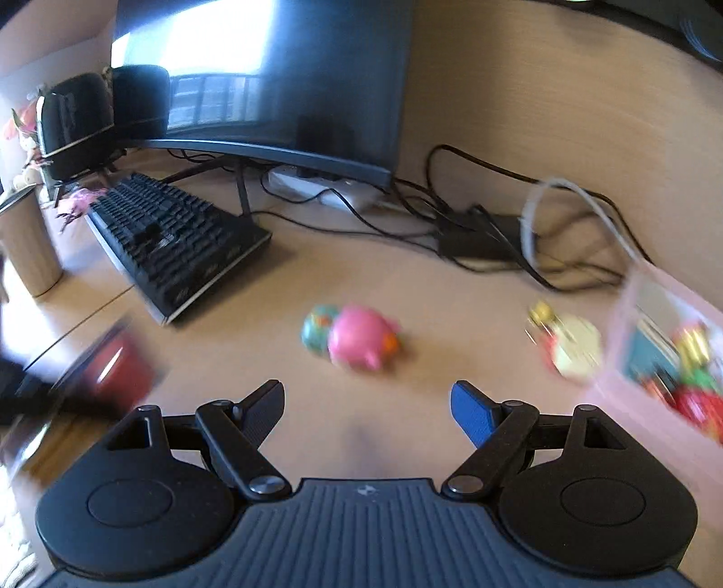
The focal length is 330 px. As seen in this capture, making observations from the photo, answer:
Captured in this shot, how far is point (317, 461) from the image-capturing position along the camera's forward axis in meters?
0.200

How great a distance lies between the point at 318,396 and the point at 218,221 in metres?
0.222

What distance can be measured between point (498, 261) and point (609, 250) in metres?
0.141

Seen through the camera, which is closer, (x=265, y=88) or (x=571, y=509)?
(x=571, y=509)

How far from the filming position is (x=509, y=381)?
247 millimetres

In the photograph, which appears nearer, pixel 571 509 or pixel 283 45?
pixel 571 509

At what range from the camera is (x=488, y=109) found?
323mm

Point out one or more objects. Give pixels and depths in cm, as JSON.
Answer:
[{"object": "small black adapter", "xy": [478, 239], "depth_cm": 34.8}, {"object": "dark monitor", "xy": [289, 81], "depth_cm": 29.5}]

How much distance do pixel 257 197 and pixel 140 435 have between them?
1.536 ft

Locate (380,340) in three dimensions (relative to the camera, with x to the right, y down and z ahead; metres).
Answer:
(0.009, 0.025, 0.243)

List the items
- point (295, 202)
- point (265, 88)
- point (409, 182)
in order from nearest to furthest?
point (265, 88), point (409, 182), point (295, 202)

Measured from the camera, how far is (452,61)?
0.310 m

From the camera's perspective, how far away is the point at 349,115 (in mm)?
279

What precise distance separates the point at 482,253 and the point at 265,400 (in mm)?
309

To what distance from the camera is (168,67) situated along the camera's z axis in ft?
1.253

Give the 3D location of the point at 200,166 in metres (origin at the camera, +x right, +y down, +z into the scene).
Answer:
(-0.305, -0.255, 0.530)

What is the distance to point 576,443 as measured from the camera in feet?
0.207

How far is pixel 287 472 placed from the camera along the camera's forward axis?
193 millimetres
